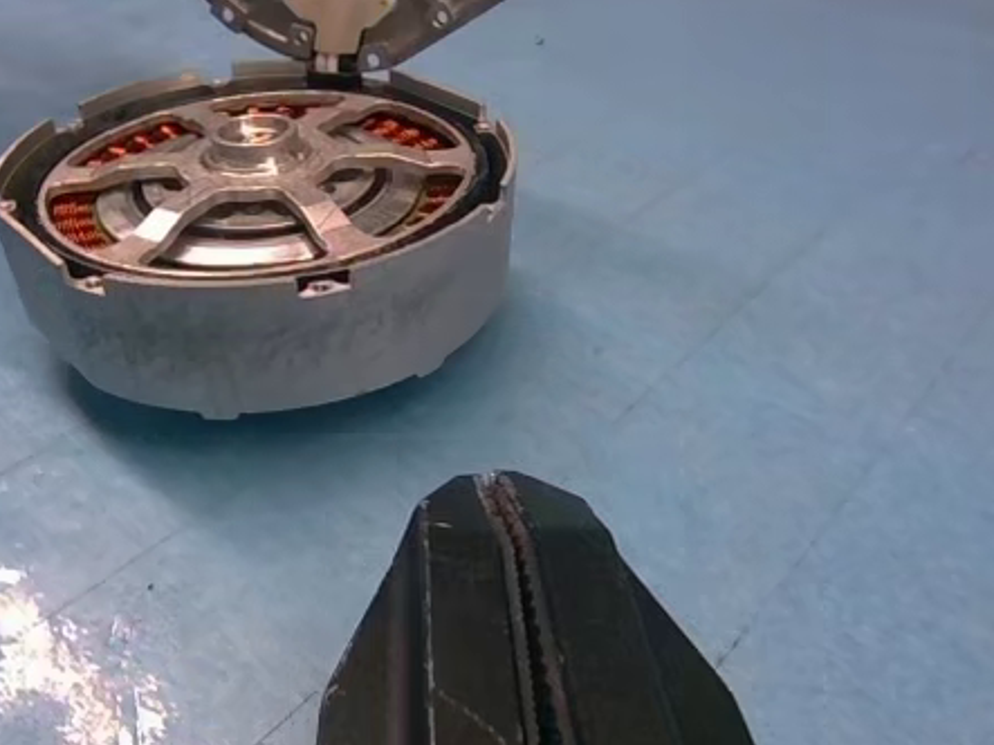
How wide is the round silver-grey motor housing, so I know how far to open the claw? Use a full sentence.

Edge to edge, the round silver-grey motor housing spans 9.7 cm.

